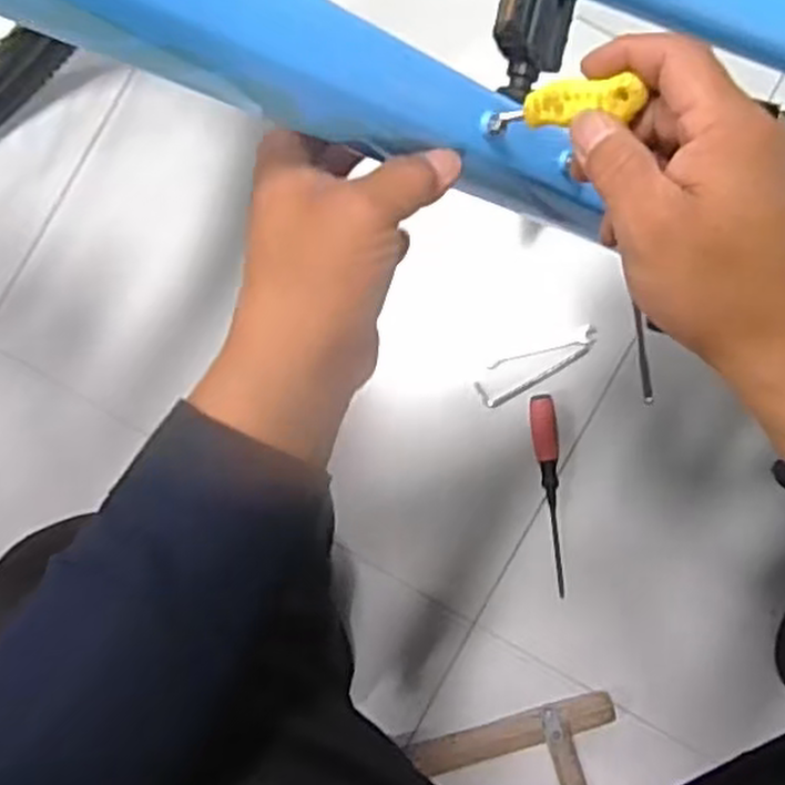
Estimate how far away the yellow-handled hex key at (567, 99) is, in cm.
36.7
